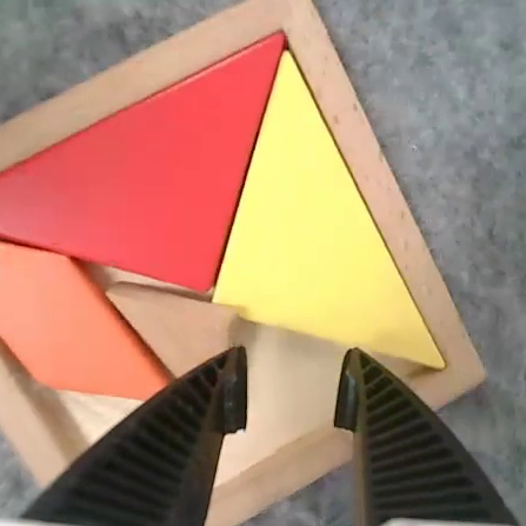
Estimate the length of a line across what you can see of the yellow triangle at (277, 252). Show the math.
Physical span ≈ 4.5 cm
Edge pixels: (217, 283), (366, 208)
Span in pixels = √((366 - 217)² + (283 - 208)²) = 167 px
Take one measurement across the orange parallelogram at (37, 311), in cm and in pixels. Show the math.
Physical span ≈ 2.8 cm
Edge pixels: (1, 341), (88, 270)
Span in pixels = √((88 - 1)² + (341 - 270)²) = 112 px
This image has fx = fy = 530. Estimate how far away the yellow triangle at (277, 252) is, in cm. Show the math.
Distance from the camera = focal length × physical span / span in pixels = 530 × 4.5 / 167 = 14.3 cm
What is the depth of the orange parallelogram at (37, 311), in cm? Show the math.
Distance from the camera = focal length × physical span / span in pixels = 530 × 2.8 / 112 = 13.2 cm
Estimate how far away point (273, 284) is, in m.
0.14
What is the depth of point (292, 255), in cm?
14.3
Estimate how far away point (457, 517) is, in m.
0.08
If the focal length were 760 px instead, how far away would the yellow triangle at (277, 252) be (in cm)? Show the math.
Distance from the camera = focal length × physical span / span in pixels = 760 × 4.5 / 167 = 20.5 cm
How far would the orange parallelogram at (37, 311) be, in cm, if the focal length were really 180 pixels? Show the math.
Distance from the camera = focal length × physical span / span in pixels = 180 × 2.8 / 112 = 4.5 cm
